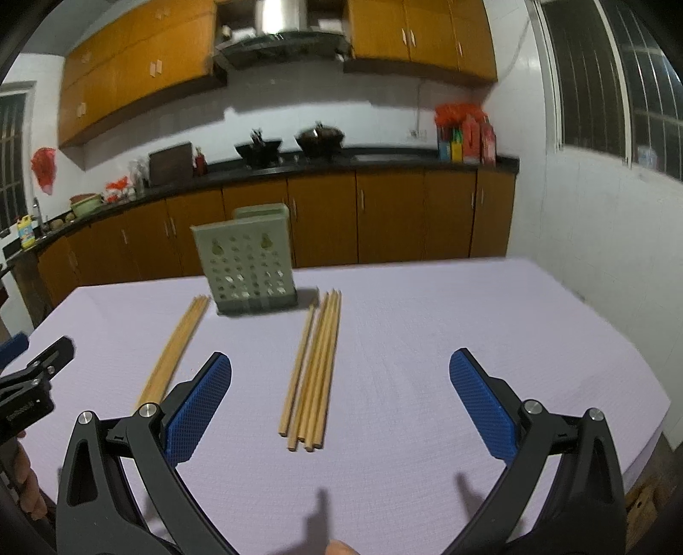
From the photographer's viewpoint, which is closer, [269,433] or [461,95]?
[269,433]

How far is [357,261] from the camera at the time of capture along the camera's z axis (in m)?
1.670

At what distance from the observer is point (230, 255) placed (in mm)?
341

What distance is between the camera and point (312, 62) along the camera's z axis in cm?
152.5

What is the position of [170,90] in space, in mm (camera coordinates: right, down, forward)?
(-1210, -1318, 1205)

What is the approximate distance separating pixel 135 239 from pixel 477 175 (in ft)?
7.731

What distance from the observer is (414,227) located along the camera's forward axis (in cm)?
161.7

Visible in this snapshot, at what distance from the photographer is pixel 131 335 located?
33.2 cm

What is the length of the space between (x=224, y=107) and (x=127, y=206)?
3.410 feet

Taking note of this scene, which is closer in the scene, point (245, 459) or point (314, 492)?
point (314, 492)

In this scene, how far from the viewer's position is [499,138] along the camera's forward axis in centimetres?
162.1

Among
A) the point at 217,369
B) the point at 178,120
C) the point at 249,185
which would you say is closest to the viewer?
the point at 217,369

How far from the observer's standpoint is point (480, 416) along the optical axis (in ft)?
0.245

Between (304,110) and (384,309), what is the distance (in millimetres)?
1885

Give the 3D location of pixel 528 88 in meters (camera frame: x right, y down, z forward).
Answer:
(1.308, -1.320, 1.119)

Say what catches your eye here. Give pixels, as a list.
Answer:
- tiled wall (598, 214)

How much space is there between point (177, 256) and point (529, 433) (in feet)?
5.988

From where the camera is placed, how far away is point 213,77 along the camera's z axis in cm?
124.7
